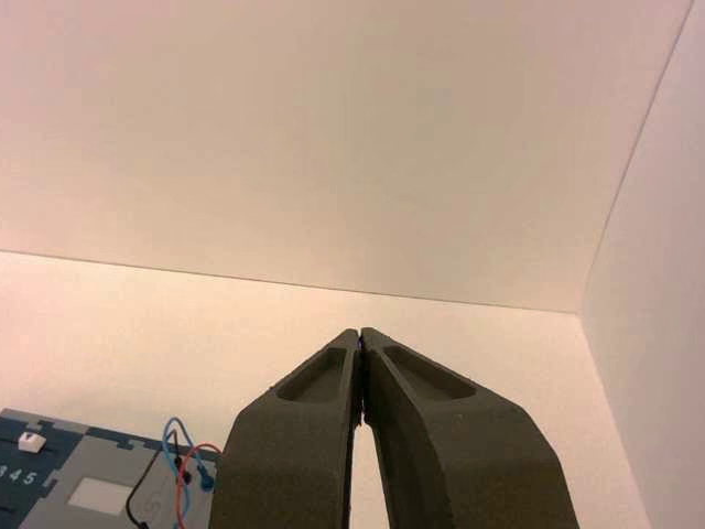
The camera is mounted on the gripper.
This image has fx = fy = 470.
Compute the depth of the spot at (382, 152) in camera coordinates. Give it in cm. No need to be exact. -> 62 cm.
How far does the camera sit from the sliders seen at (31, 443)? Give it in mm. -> The camera is 416 mm from the sliders seen at (31, 443).
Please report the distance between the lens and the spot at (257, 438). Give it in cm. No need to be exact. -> Approximately 7 cm.
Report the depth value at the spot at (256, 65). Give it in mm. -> The depth is 576 mm.
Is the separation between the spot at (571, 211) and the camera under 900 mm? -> Yes.
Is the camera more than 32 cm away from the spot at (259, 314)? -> Yes.
